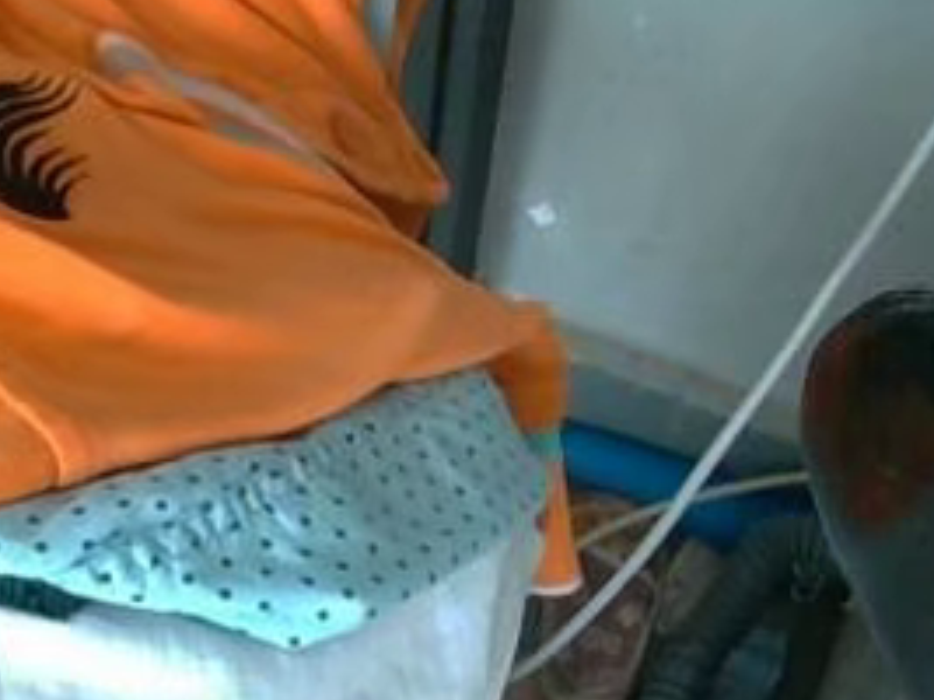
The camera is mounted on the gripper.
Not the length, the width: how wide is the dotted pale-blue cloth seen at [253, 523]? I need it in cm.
Roughly 3.1 centimeters.
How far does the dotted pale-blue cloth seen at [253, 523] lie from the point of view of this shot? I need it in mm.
Depth: 224 millimeters.
